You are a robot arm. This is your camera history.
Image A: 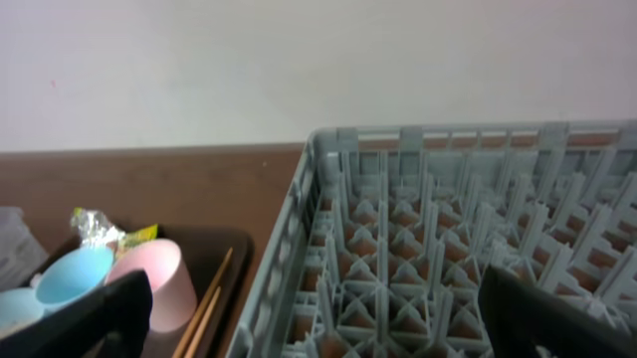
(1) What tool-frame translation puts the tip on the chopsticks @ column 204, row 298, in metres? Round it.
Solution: left by 0.13 m, down by 0.22 m, forward by 0.22 m
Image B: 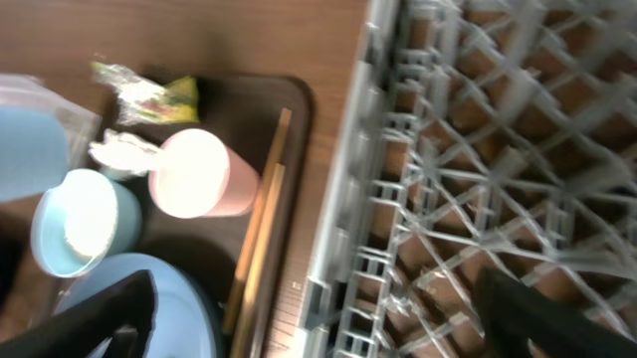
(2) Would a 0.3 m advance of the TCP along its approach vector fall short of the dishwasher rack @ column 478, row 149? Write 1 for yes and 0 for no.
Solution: 0
